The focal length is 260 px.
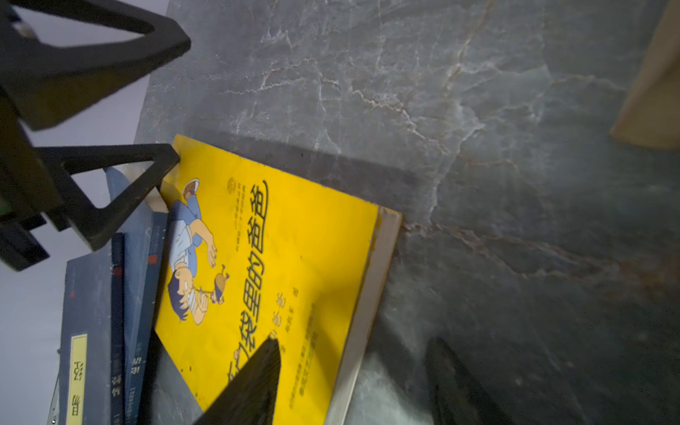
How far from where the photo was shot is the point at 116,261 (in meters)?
0.23

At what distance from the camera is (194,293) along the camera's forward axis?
0.586 ft

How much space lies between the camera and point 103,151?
7.30 inches

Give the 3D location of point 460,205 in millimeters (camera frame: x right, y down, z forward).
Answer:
(46, -3, 95)

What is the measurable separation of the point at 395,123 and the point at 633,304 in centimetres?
9.4

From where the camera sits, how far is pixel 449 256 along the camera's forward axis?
96 mm

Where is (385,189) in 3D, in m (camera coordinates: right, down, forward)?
(0.021, -0.010, 0.114)

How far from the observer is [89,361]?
9.36 inches

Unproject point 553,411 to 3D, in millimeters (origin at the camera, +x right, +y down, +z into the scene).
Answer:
(64, 56, 76)

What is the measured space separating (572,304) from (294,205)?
10.6 centimetres

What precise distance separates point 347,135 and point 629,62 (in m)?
0.10

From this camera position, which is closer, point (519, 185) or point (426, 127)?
point (519, 185)

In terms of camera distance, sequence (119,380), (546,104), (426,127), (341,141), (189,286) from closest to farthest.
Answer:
(546,104), (426,127), (341,141), (189,286), (119,380)

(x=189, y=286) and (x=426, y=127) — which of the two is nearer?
(x=426, y=127)

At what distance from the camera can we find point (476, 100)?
94 mm

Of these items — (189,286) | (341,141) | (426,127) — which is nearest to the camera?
(426,127)

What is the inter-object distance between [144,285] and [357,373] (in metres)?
0.18

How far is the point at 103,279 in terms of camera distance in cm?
23.1

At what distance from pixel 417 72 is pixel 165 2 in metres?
0.33

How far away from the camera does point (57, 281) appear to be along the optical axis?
36.0 centimetres

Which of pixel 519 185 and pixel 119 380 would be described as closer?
pixel 519 185

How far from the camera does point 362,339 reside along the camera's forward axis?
11.0cm

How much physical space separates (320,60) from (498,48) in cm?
9.0
